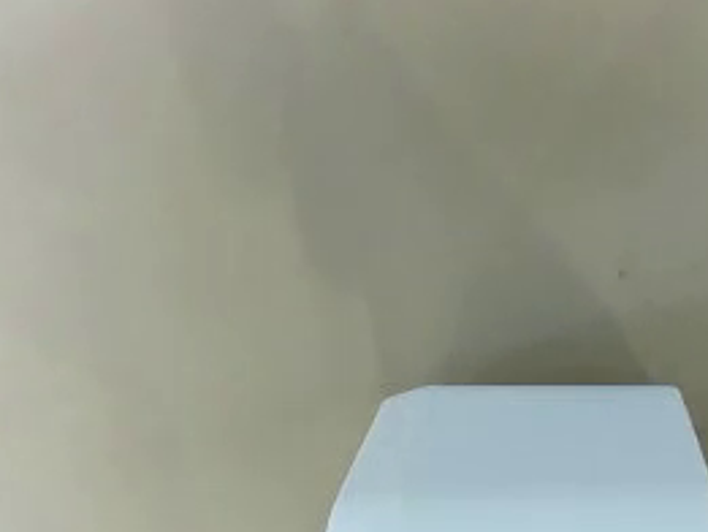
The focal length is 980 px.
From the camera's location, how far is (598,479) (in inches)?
4.16

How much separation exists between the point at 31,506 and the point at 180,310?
0.060m

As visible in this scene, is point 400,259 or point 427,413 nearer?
point 427,413

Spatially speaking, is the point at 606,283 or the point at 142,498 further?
the point at 142,498

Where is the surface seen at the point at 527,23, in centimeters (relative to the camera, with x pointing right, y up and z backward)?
(2.7, 3.9, -15.3)

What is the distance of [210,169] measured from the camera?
0.173 metres

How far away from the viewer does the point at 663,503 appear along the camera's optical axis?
0.328 ft

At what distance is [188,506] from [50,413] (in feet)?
0.113

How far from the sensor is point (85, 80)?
0.175 metres

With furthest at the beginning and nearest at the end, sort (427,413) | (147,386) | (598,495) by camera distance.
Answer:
(147,386), (427,413), (598,495)

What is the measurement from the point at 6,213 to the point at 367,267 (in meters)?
0.074

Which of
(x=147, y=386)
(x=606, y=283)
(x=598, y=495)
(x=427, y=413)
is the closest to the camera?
(x=598, y=495)

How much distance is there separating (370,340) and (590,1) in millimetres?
68

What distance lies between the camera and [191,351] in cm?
18.1

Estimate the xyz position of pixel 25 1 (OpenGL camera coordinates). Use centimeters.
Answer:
(-6.2, 5.1, -17.6)

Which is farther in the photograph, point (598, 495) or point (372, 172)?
point (372, 172)

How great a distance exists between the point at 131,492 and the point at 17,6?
0.098 metres

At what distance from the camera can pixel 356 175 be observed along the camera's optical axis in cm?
16.5

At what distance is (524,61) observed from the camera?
6.07 inches

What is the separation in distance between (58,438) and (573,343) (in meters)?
0.105

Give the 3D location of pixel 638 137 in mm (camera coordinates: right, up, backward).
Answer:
(45, 21, -151)

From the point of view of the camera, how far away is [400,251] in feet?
0.545

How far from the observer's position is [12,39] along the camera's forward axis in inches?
7.00
